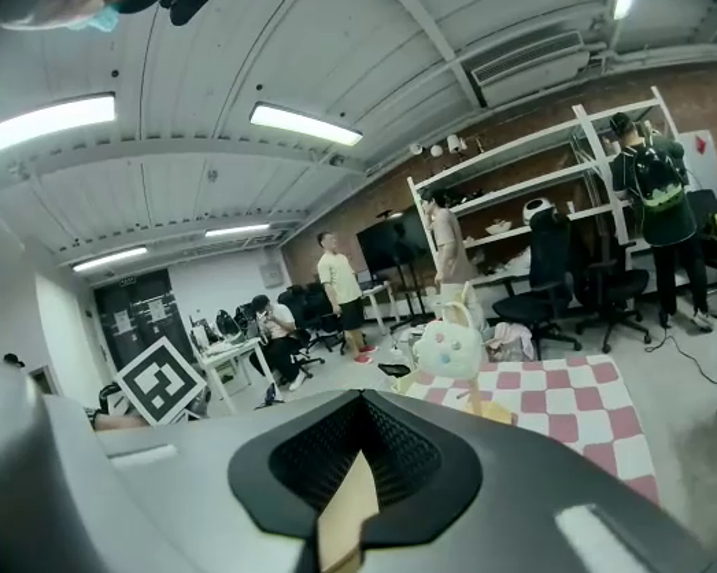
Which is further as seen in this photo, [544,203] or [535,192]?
[535,192]

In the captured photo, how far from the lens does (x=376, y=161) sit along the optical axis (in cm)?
317.0

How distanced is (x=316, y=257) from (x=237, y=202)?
82.29 inches

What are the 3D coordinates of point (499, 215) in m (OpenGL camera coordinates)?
(1.744, 0.888, -2.197)

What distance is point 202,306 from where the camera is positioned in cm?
432.5

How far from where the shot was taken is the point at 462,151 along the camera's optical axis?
2.045 meters

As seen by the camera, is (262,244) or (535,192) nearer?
(535,192)

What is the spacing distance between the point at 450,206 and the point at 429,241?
472 mm

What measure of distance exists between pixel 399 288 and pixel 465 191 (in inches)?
70.89

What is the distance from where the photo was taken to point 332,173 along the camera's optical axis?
3350mm

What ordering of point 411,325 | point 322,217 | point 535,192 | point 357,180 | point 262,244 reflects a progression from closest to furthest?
point 535,192 < point 411,325 < point 357,180 < point 322,217 < point 262,244

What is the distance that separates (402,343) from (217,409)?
2.764 meters

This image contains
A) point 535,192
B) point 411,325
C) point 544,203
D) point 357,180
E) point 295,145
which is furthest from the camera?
point 357,180

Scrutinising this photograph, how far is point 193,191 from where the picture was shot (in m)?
2.321

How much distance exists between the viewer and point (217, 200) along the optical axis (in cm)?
284.1

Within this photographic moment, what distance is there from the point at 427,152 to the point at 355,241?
1974 millimetres

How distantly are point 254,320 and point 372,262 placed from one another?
1.932m

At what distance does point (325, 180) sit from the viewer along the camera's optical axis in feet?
11.635

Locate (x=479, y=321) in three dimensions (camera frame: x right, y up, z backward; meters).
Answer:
(1.131, -0.325, -1.754)

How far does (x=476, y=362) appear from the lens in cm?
30.2

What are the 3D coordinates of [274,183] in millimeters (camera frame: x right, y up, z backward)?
(-1358, 1679, -3050)

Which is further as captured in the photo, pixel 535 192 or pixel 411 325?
pixel 411 325

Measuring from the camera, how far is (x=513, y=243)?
2079 mm
